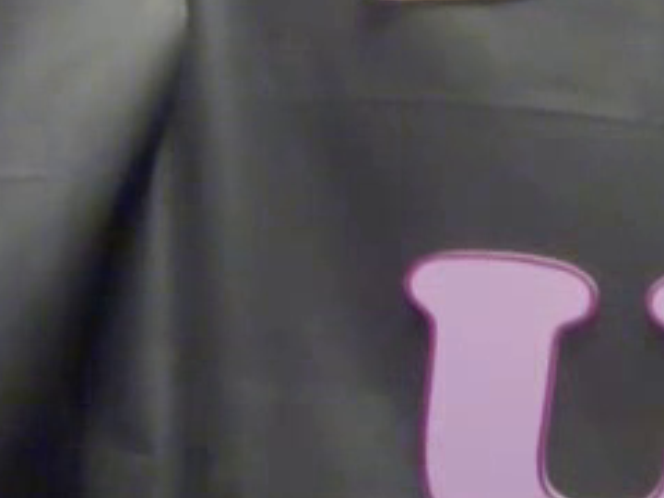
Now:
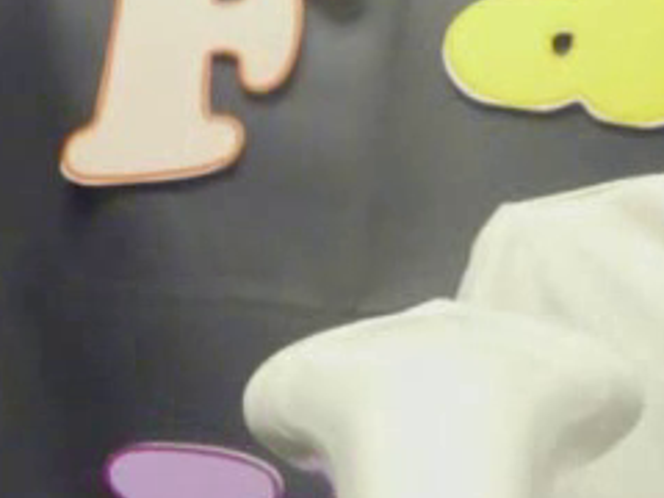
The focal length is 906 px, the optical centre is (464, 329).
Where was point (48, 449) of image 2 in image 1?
[336, 261]
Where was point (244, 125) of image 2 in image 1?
out of view
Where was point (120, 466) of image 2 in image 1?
[422, 274]
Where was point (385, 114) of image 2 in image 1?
out of view
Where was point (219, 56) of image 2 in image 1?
out of view
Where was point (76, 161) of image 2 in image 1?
out of view
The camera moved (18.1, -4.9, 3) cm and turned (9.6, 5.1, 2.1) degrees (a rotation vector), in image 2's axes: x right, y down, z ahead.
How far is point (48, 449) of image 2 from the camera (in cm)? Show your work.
In image 1: (336, 261)
Lens distortion: too large to triangulate
Depth ~ 68.6 cm
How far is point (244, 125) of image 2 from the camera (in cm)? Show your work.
In image 1: out of view, so can't triangulate
Depth ~ 74.4 cm
